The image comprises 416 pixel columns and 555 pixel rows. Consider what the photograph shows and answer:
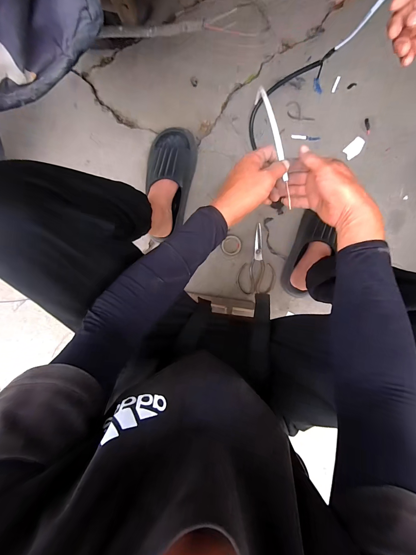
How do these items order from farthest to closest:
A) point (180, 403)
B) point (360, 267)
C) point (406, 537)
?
point (360, 267), point (180, 403), point (406, 537)

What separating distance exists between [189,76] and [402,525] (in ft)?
2.903

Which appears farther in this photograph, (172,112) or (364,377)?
(172,112)

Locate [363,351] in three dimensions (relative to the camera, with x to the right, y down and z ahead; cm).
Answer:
(18.5, 8.8, 30.5)

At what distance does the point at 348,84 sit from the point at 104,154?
664 mm

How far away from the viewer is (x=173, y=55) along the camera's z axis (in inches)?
26.38

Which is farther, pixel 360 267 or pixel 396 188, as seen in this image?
pixel 396 188

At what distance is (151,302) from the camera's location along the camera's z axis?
1.095 ft

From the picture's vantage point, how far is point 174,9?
65.1 centimetres

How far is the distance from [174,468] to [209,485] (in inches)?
1.24

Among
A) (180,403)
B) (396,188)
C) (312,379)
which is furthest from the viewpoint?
(396,188)

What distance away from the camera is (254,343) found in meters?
0.432

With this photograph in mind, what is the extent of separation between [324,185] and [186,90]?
53.7 centimetres

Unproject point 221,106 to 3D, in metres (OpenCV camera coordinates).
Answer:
(0.037, -0.456, 0.685)

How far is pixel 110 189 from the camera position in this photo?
0.429 meters

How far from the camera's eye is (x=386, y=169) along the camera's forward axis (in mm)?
690

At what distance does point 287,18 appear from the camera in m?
0.658

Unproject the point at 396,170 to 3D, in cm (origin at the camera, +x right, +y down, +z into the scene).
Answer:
(51.0, -29.0, 69.4)

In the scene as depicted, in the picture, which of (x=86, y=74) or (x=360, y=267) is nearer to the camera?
(x=360, y=267)

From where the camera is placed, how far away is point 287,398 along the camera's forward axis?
46.5 cm

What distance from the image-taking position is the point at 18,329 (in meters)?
0.780

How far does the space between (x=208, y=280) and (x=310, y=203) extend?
37.5 centimetres

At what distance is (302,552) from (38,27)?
49.0 centimetres
